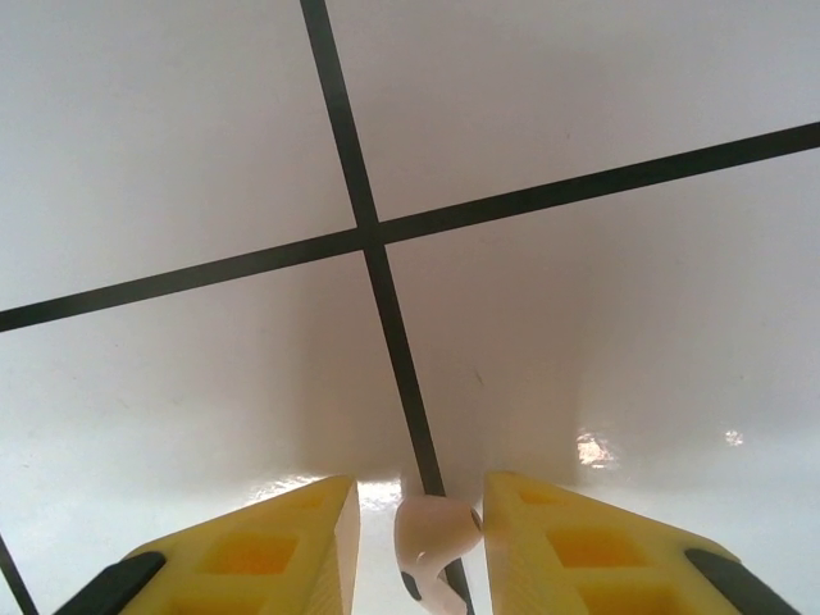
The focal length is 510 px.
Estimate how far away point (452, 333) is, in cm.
9.5
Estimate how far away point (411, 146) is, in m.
0.087
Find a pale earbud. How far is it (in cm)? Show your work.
Position in the image: (429, 536)
Opposite edges: (396, 554), (465, 554)
Apparent size = 465 - 396 = 69 px
True size: about 1.3 cm
Distance from the camera = focal length * true size / apparent size = 510 * 1.3 / 69 = 9.6 cm
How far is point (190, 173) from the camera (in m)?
0.090
